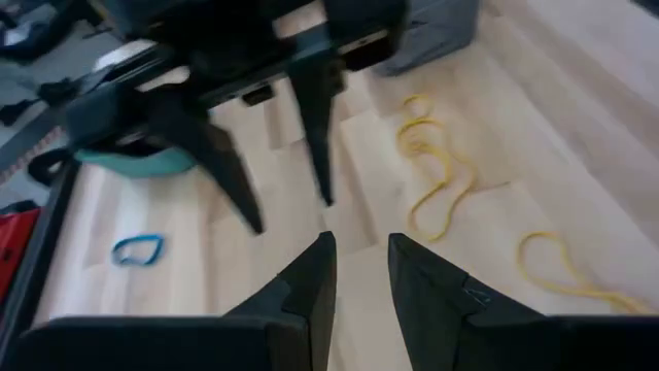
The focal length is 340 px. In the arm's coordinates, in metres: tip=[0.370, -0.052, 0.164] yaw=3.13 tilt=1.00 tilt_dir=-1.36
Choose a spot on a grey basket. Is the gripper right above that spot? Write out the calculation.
Grey basket: at (440, 31)
Going straight down, the gripper lands at: (422, 343)
Gap right in the image ~ 0.068 m
Gap up in the image ~ 0.291 m
Image right, in the arm's axes = (cos(yaw), sin(yaw)) = (cos(3.13), sin(3.13)) = (-1.000, 0.012)
Image up, in the arm's axes = (-sin(yaw), cos(yaw)) = (-0.012, -1.000)
Move = gap right * image right + gap up * image up = 0.068 * (-1.000, 0.012) + 0.291 * (-0.012, -1.000) = (-0.071, -0.290) m
New position = tip + move = (0.370, -0.052) + (-0.071, -0.290) = (0.299, -0.342) m
Distance to move = sqrt((-0.071)**2 + (-0.290)**2) = 0.299 m
Lined up (within 0.02 m)? 0.299 >= 0.02, so no
